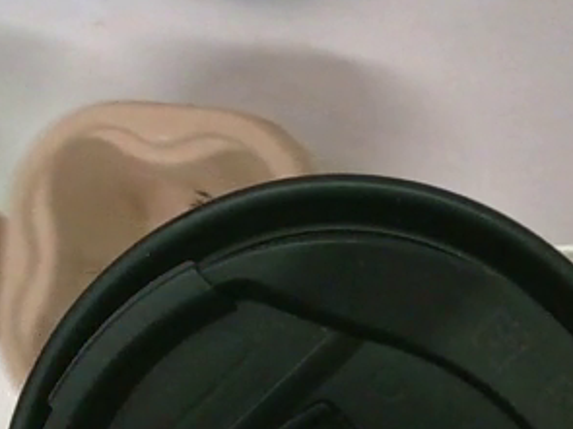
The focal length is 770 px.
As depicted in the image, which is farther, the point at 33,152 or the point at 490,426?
the point at 33,152

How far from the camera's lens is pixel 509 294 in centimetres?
8.2

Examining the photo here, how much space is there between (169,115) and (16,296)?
77 mm

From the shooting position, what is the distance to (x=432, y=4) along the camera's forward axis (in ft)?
0.831

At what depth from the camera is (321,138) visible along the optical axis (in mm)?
264

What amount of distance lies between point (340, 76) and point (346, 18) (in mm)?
20

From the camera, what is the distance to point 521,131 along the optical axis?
237mm

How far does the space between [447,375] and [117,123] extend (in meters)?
0.175

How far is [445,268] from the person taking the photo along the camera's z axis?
3.24 inches

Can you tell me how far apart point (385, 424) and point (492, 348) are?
14 millimetres

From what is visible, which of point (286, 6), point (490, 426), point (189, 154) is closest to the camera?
point (490, 426)

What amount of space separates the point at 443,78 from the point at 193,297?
0.184 m

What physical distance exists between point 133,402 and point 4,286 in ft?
0.591

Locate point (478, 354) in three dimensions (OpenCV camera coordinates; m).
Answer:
(0.021, 0.015, 0.080)

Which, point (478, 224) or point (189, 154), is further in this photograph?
point (189, 154)

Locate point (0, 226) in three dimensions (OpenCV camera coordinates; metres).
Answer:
(-0.111, 0.005, 0.306)

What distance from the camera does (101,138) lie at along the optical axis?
240mm

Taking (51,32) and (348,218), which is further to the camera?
(51,32)

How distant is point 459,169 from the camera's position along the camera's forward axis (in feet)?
0.800

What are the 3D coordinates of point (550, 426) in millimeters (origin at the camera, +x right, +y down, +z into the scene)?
(28, 23, 79)

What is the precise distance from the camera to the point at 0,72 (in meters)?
0.325

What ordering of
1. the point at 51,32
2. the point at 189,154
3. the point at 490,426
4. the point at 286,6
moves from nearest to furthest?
the point at 490,426 < the point at 189,154 < the point at 286,6 < the point at 51,32

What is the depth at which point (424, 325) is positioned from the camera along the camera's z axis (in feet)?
0.265
